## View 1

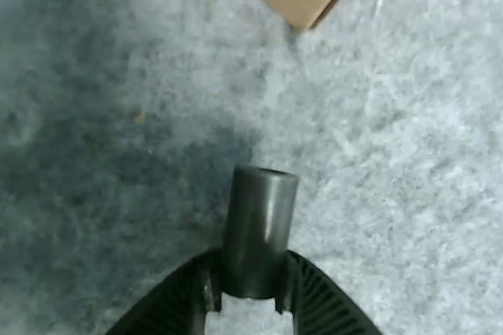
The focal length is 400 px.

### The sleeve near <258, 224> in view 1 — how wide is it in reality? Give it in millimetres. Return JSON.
{"estimate_mm": 18}

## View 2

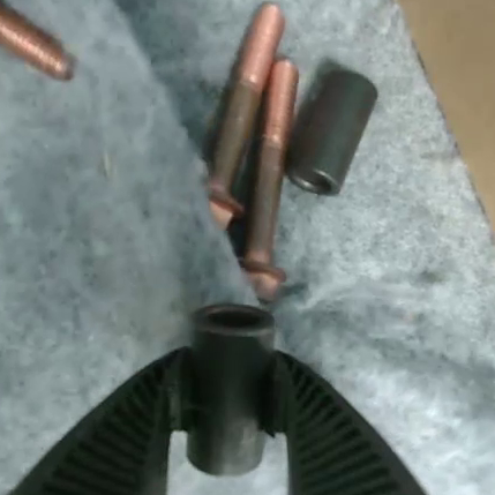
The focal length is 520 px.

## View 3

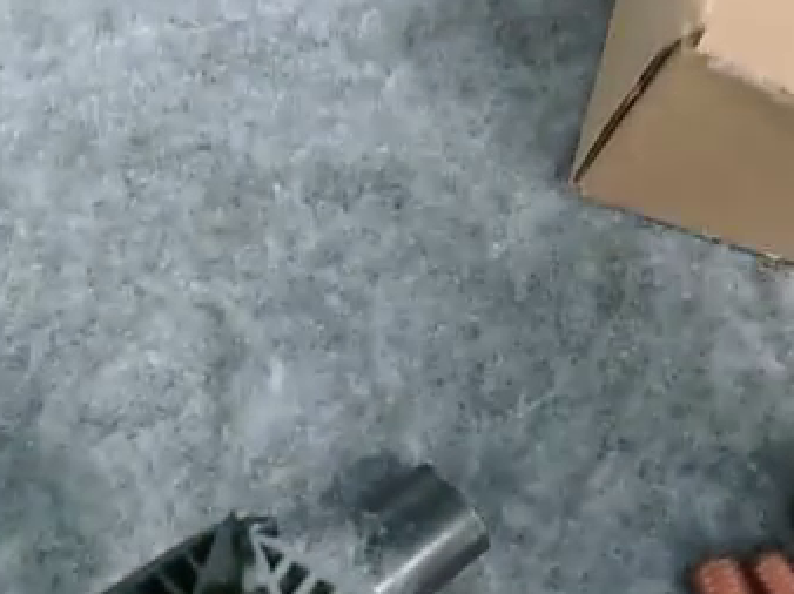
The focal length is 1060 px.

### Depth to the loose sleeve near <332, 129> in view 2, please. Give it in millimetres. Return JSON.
{"estimate_mm": 156}

